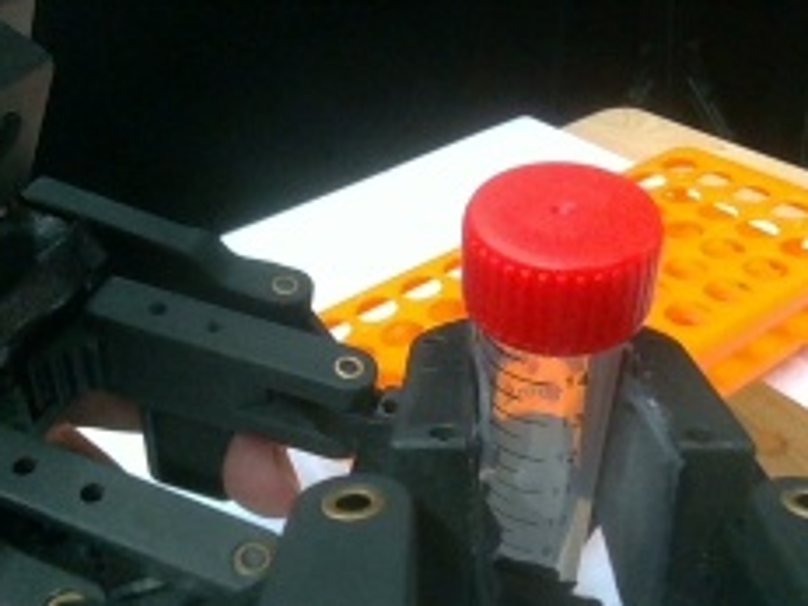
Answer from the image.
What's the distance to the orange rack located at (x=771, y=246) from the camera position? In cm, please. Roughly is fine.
32
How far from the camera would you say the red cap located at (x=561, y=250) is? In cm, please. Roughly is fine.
6
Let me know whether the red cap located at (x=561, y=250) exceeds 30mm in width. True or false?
False.
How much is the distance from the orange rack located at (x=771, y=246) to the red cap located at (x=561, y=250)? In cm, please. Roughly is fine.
29
